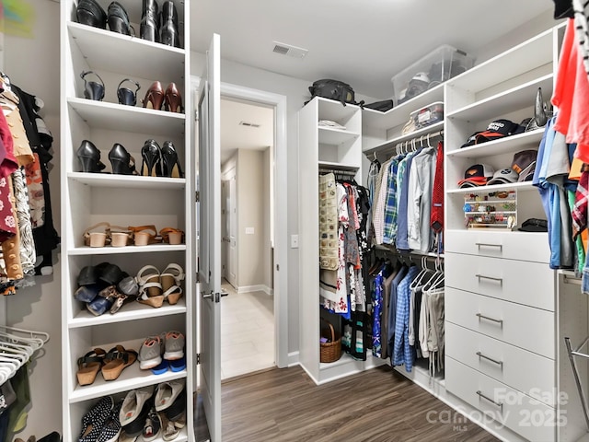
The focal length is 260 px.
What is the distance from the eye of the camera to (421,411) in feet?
5.59

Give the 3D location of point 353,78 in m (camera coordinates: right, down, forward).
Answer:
(0.54, -1.29, 2.34)

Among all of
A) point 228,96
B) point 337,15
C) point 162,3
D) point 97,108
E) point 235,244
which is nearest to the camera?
point 97,108

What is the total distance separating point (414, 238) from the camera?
1918mm

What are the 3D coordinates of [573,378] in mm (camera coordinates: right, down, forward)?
(1418, 801, 1305)

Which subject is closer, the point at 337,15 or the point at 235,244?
the point at 337,15

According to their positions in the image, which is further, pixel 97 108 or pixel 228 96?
pixel 228 96

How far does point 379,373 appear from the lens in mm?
2145

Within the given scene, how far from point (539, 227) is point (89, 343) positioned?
2.47m

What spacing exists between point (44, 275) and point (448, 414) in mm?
2488

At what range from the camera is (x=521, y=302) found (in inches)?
53.7

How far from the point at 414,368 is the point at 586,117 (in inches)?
76.6

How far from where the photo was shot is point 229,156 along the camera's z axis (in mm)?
5102

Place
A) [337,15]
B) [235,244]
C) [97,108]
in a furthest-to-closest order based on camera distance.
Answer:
1. [235,244]
2. [337,15]
3. [97,108]

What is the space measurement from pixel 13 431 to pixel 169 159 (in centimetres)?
149

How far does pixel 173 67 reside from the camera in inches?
54.3

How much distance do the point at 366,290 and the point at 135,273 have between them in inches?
68.3

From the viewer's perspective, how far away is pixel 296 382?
79.4 inches

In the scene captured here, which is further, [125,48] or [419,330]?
[419,330]

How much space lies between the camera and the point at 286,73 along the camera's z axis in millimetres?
2225

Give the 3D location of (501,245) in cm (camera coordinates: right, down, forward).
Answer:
(117, 14, 145)

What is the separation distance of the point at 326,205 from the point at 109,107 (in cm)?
150

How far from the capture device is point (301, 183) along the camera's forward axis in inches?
88.6
